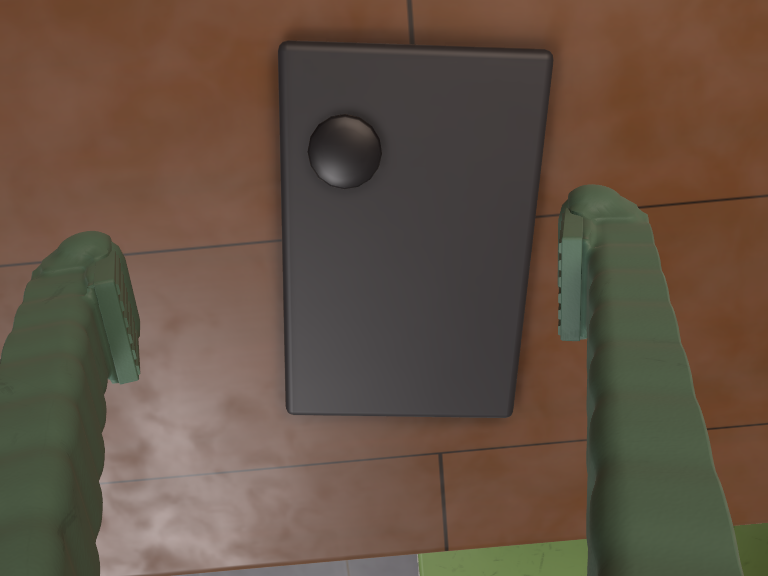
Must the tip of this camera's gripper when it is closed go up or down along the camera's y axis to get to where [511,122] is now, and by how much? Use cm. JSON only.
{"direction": "up", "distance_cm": 7.2}

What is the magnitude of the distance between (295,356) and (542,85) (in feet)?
0.614

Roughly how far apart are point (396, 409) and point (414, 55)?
0.189 metres

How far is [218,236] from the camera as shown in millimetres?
356

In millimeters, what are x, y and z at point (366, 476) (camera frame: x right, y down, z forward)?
(-11, 113, 413)

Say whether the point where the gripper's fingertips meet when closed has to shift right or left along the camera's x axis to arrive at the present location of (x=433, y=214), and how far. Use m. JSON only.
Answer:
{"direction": "right", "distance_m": 0.038}

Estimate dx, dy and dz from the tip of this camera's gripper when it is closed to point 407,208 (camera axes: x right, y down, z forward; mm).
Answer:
(25, -32, 110)

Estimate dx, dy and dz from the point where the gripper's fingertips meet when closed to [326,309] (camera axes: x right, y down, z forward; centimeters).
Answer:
(-1.7, 1.9, 12.9)

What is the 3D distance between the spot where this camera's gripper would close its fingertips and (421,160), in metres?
0.120

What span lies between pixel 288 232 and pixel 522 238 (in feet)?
0.391

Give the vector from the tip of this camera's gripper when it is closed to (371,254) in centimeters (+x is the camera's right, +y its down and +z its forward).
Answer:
(0.6, -0.9, 11.8)

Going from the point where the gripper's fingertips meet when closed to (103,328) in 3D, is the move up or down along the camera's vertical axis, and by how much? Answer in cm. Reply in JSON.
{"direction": "down", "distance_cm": 1.9}

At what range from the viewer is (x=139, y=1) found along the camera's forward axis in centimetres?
31.5

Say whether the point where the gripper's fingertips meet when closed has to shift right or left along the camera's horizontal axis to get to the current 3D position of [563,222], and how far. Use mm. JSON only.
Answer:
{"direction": "right", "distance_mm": 66}

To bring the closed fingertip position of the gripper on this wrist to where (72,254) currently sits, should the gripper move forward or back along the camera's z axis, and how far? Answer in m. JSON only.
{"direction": "back", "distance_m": 0.025}

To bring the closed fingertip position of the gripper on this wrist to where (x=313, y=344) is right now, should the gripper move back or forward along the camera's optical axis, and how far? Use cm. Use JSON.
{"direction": "forward", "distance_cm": 13.6}

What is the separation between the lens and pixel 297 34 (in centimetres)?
32.2

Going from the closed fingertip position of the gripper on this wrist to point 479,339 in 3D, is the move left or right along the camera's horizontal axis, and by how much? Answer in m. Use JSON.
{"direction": "right", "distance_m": 0.065}

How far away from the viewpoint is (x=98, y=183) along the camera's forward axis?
0.345m

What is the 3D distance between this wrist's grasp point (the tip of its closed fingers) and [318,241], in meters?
0.118
